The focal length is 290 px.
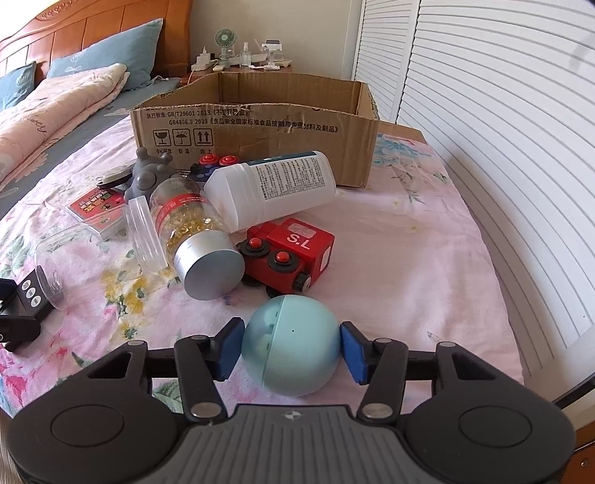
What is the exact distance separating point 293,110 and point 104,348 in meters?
0.235

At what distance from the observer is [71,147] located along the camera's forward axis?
576mm

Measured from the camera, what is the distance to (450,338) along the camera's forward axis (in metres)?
0.161

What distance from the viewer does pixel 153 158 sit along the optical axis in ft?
0.796

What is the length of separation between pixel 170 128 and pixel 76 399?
273mm

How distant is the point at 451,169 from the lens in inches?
20.37

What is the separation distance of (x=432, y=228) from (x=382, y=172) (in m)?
0.103

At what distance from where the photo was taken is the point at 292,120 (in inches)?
9.63

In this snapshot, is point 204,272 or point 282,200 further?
point 282,200

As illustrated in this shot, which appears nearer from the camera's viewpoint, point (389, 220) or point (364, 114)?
point (389, 220)

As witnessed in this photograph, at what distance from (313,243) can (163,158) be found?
17.6cm

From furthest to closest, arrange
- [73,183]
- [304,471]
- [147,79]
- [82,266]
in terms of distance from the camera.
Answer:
[147,79] > [73,183] > [82,266] > [304,471]

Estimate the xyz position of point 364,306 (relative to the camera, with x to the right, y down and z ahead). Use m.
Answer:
(0.044, 0.041, 0.182)

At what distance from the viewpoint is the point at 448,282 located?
19.8 cm

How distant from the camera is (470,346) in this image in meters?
0.157

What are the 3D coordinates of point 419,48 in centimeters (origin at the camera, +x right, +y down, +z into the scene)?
(31.9, -51.1, 59.1)

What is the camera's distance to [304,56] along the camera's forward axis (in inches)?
52.37
